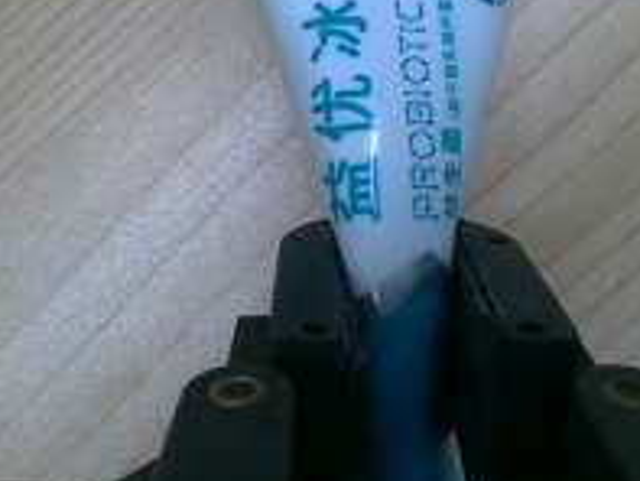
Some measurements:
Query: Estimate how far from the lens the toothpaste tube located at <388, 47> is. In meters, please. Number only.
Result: 0.085
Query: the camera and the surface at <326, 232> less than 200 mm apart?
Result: Yes
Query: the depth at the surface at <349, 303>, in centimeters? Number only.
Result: 8.6
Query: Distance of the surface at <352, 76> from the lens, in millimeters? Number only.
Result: 85
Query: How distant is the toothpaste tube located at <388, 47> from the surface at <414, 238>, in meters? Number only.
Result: 0.023
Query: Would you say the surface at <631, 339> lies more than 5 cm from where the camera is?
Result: Yes
